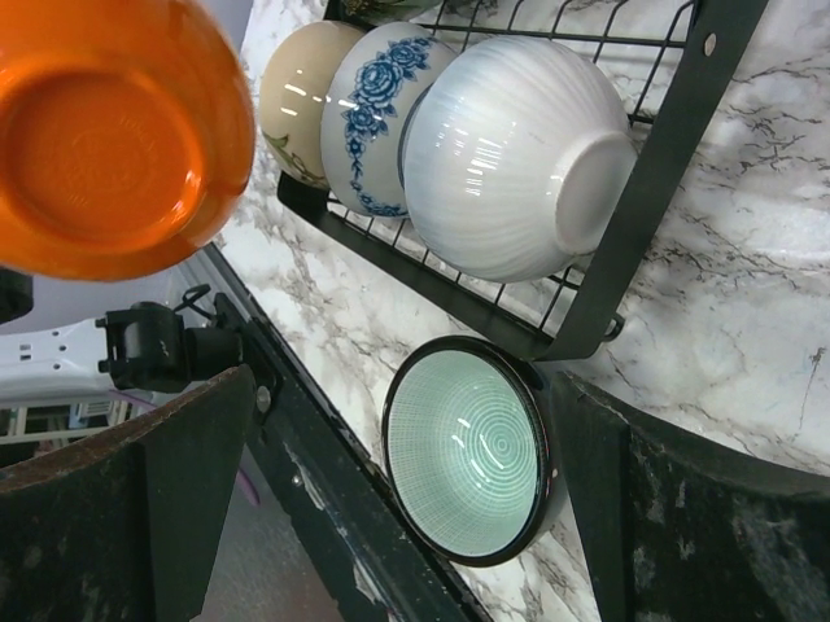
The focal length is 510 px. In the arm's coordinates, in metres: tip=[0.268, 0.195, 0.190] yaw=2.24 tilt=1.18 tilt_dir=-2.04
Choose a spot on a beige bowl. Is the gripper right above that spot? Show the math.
Beige bowl: pixel (301, 70)
Spot straight below the gripper: (647, 375)
Gap right in the picture ≈ -0.151 m
Gap up in the picture ≈ 0.194 m
Picture right, in the arm's axes = (cos(yaw), sin(yaw)) = (cos(2.24), sin(2.24)) = (-0.620, 0.784)
Picture up, in the arm's axes = (-sin(yaw), cos(yaw)) = (-0.784, -0.620)
Move = gap right · picture right + gap up · picture up = -0.151 · (-0.620, 0.784) + 0.194 · (-0.784, -0.620) = (-0.058, -0.239) m
New position = tip + move = (0.268, 0.195) + (-0.058, -0.239) = (0.210, -0.044) m
Distance to move = √((-0.058)² + (-0.239)²) = 0.246 m
Lined up (within 0.02 m)? 0.246 ≥ 0.02, so no
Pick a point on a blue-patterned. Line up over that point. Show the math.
Blue-patterned: pixel (379, 80)
Spot straight below the gripper: (647, 375)
Gap right in the picture ≈ -0.081 m
Gap up in the picture ≈ 0.156 m
Picture right, in the arm's axes = (cos(yaw), sin(yaw)) = (cos(2.24), sin(2.24)) = (-0.620, 0.784)
Picture up, in the arm's axes = (-sin(yaw), cos(yaw)) = (-0.784, -0.620)
Move = gap right · picture right + gap up · picture up = -0.081 · (-0.620, 0.784) + 0.156 · (-0.784, -0.620) = (-0.072, -0.160) m
New position = tip + move = (0.268, 0.195) + (-0.072, -0.160) = (0.196, 0.035) m
Distance to move = √((-0.072)² + (-0.160)²) = 0.175 m
Already lined up (within 0.02 m)? 0.175 ≥ 0.02, so no
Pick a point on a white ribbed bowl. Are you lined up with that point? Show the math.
White ribbed bowl: pixel (520, 158)
Spot straight below the gripper: (647, 375)
Gap right in the picture ≈ 0.002 m
Gap up in the picture ≈ 0.086 m
Picture right, in the arm's axes = (cos(yaw), sin(yaw)) = (cos(2.24), sin(2.24)) = (-0.620, 0.784)
Picture up, in the arm's axes = (-sin(yaw), cos(yaw)) = (-0.784, -0.620)
Move = gap right · picture right + gap up · picture up = 0.002 · (-0.620, 0.784) + 0.086 · (-0.784, -0.620) = (-0.069, -0.052) m
New position = tip + move = (0.268, 0.195) + (-0.069, -0.052) = (0.199, 0.143) m
Distance to move = √((-0.069)² + (-0.052)²) = 0.086 m
Lined up (within 0.02 m)? 0.086 ≥ 0.02, so no
